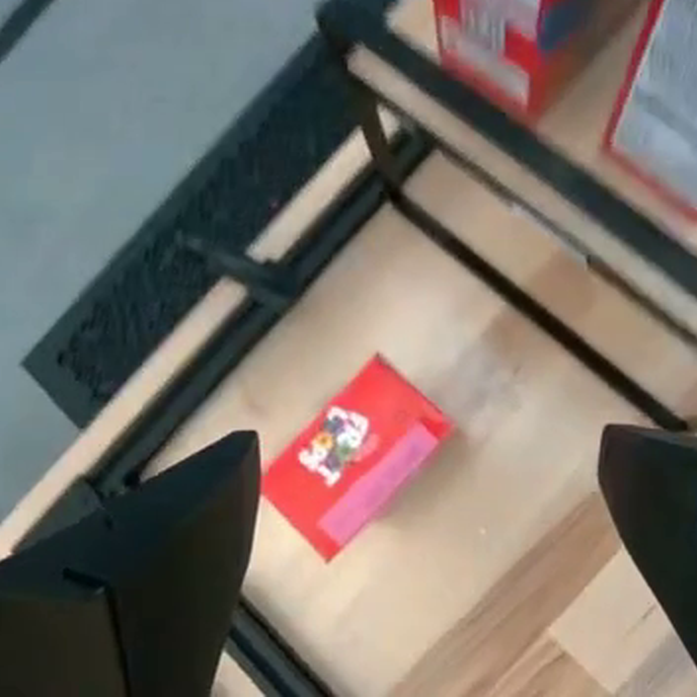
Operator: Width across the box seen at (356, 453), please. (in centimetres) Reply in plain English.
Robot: The box seen at (356, 453) measures 4.0 centimeters across.
